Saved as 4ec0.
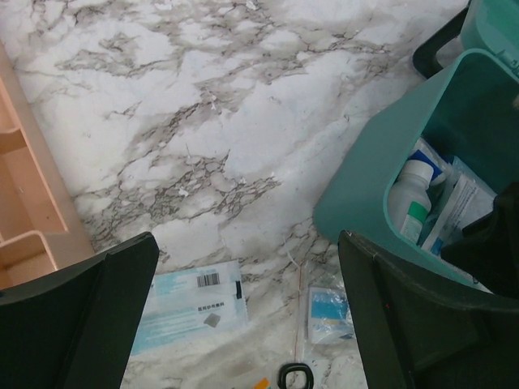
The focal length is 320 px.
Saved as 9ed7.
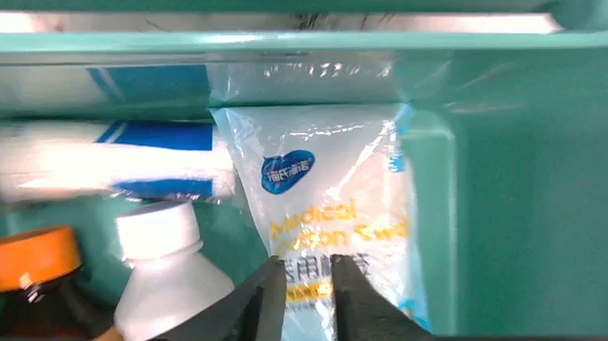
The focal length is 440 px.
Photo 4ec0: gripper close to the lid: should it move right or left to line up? Right
